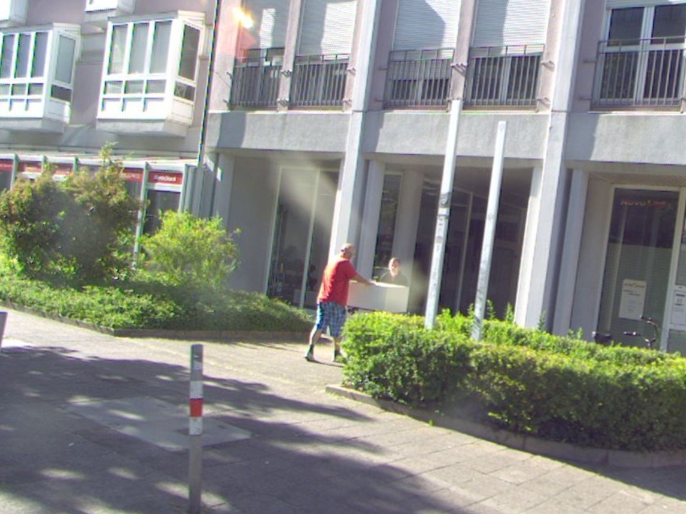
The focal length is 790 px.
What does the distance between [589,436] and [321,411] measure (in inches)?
104

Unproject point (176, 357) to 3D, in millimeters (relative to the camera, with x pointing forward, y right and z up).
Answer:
(10373, -2012, -1208)

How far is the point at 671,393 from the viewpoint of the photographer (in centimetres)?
683

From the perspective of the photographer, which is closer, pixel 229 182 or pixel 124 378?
pixel 124 378

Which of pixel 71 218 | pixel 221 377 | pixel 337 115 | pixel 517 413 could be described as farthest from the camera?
pixel 337 115

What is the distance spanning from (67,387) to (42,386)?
21cm

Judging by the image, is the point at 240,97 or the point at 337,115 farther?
the point at 240,97

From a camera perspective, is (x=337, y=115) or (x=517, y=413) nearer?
(x=517, y=413)

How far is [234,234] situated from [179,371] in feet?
28.9

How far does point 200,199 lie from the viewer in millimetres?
17552

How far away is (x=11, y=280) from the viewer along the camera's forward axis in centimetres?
1453

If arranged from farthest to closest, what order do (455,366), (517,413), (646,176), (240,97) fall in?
(240,97)
(646,176)
(455,366)
(517,413)

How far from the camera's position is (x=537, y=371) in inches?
272

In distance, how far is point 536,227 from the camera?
39.6 ft

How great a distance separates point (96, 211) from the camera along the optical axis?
1375 cm

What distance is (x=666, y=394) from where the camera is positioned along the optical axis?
6800 millimetres

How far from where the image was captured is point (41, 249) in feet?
44.8

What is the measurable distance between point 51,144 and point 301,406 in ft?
60.8

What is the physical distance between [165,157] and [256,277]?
437 centimetres

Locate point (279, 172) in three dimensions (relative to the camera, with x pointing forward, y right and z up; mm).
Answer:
(18664, -1352, 1829)

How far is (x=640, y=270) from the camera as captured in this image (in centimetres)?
1274

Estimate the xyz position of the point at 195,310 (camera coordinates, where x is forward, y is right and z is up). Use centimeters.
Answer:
(1258, -216, -80)

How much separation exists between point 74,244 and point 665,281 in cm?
957
